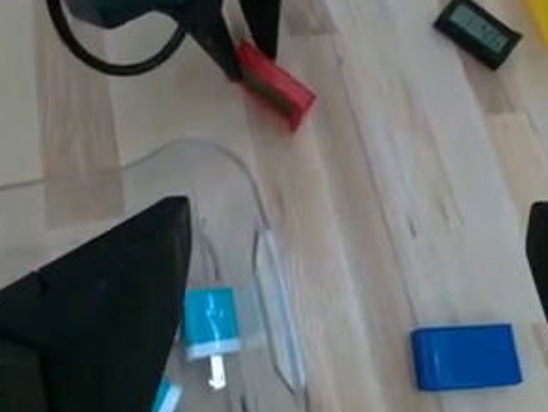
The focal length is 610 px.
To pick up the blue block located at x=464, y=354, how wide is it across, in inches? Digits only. 1.4
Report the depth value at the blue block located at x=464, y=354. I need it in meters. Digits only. 0.363
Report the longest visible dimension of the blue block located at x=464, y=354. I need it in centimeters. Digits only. 6.5
